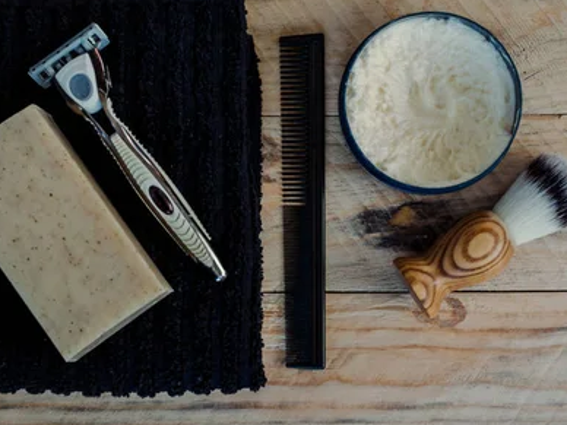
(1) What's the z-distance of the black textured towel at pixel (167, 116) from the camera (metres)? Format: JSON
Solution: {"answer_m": 0.59}
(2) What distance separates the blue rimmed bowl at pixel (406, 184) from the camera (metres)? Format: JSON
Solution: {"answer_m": 0.61}
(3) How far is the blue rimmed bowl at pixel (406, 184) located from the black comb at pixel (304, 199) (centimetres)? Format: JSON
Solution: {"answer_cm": 6}
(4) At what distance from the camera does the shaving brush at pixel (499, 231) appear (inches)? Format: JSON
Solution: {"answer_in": 25}
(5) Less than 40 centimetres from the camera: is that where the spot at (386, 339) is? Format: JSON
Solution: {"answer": false}
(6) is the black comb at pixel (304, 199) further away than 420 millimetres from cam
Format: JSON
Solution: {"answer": true}
